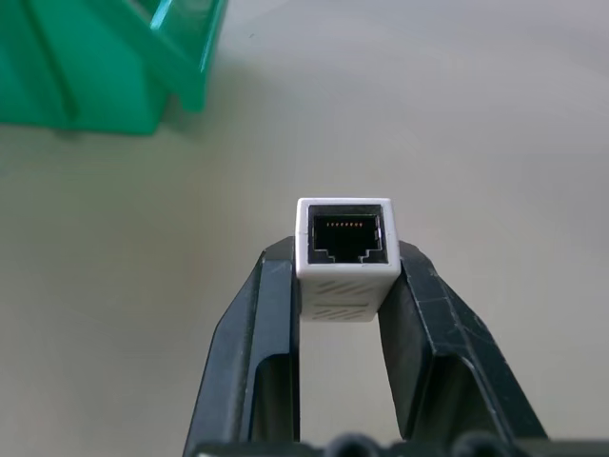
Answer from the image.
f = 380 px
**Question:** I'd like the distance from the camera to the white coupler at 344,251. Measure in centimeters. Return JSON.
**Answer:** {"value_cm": 8.0}

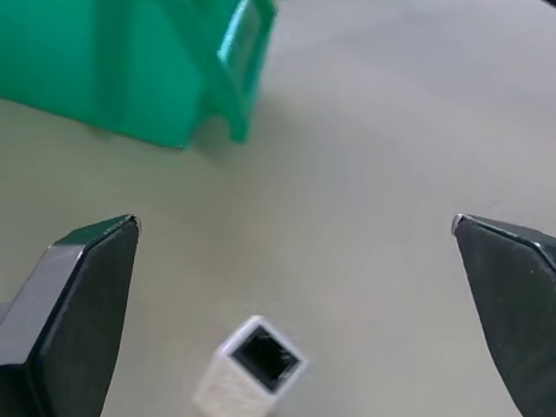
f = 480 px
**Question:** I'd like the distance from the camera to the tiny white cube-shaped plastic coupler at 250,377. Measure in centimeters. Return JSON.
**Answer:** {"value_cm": 12.2}

